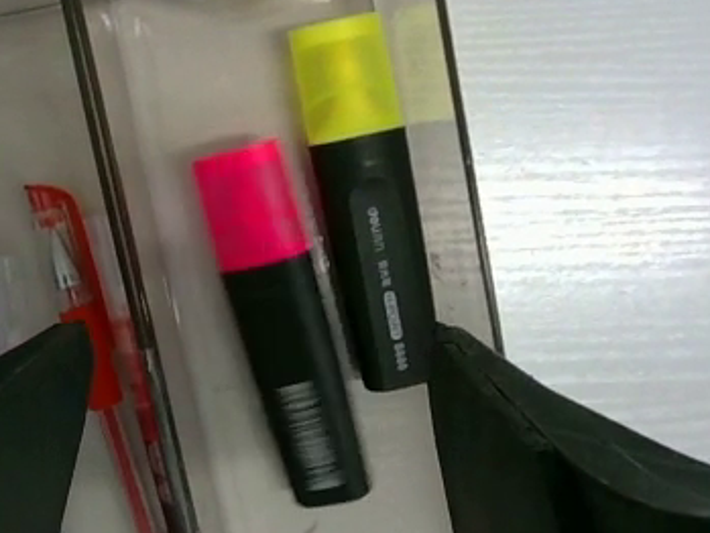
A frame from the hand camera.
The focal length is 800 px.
Making a two-panel strip of the yellow-capped highlighter located at (355, 131) and the pink-capped highlighter located at (247, 196) arranged as they are in the photo, which panel goes on the right, the yellow-capped highlighter located at (355, 131) or the pink-capped highlighter located at (247, 196)?
the yellow-capped highlighter
Turning the image 90 degrees clockwise, in which half would the pink-capped highlighter located at (247, 196) land, bottom or top?
top
